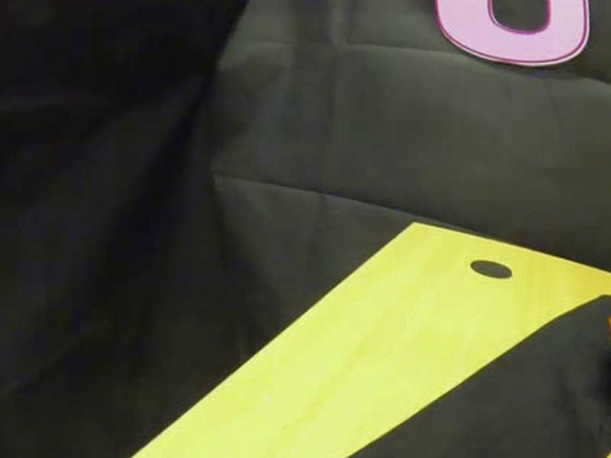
1 meter: is the surface at (123, 85) farther than that from the camera? Reply YES or NO. NO
Of the surface at (490, 54) and the surface at (117, 24), which lies nearer to the camera? The surface at (117, 24) is nearer.
For this image, determine the depth of the surface at (38, 203). Around 0.482 meters.
What depth does the camera see the surface at (567, 127) at? 0.639 meters from the camera.
closer one? the surface at (207, 67) / the surface at (604, 416) The surface at (604, 416), by the look of it.
Find the real distance, not the image one, between the surface at (117, 24) and the surface at (604, 416). The distance is about 0.716 meters.
Can you estimate how far the surface at (38, 203) is from the surface at (123, 85)? Looks like 0.228 meters.
Estimate the real-world distance between the surface at (490, 54) and the surface at (567, 127). approx 0.180 meters
